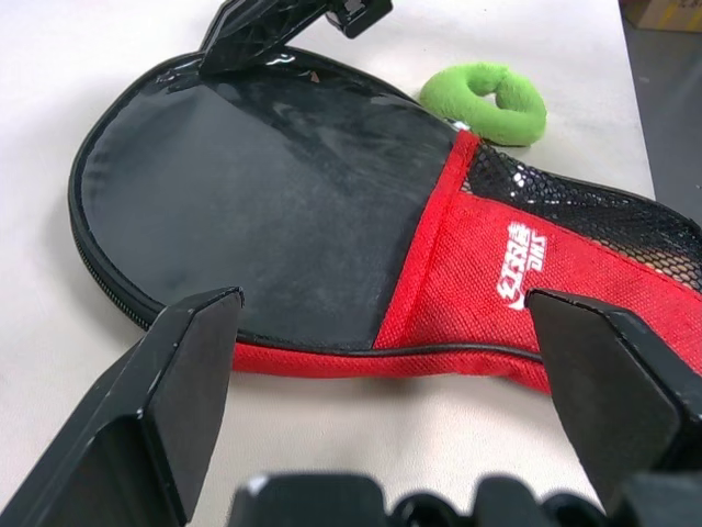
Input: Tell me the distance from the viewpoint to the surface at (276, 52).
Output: 23.5 centimeters or so.
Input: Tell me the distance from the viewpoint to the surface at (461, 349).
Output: 14.5 centimeters or so.
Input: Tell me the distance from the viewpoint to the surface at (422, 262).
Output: 16.6 centimeters or so.
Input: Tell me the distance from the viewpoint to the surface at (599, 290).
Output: 16.9 centimeters or so.
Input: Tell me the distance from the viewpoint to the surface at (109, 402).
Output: 5.9 centimeters or so.
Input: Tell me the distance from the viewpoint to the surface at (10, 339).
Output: 15.7 centimeters or so.
